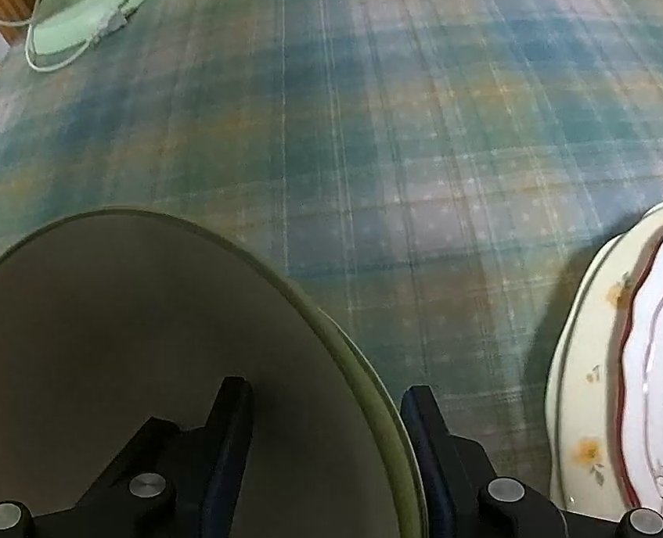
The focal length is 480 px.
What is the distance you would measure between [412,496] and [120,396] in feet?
0.313

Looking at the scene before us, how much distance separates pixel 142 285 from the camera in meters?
0.112

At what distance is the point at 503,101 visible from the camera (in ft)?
0.885

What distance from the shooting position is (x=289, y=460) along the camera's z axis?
0.111m

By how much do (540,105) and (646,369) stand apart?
0.598 feet

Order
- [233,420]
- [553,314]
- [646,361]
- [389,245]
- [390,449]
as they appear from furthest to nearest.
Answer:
[389,245]
[553,314]
[646,361]
[233,420]
[390,449]

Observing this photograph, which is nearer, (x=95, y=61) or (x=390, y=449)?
(x=390, y=449)

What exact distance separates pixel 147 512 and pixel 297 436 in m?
0.046

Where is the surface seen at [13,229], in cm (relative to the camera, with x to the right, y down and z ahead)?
(-22.8, -2.9, 29.2)

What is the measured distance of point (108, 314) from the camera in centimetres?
11.9

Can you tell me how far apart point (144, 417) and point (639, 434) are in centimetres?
16.2

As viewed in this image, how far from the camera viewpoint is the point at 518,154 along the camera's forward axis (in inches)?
9.89

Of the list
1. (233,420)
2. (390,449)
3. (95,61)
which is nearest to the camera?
(390,449)

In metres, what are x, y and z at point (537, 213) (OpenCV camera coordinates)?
(0.107, -0.029, 0.233)

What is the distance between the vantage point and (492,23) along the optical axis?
1.005 ft

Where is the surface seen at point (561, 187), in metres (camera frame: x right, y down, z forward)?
(0.124, -0.044, 0.237)

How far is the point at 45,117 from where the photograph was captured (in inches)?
13.57

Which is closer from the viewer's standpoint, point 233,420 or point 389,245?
point 233,420

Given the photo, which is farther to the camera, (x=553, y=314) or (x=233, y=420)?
(x=553, y=314)

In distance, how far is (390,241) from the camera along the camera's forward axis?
0.786 ft

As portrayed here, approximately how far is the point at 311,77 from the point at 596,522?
298mm

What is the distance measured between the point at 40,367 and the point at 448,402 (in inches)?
6.30

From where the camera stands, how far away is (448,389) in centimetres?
20.2
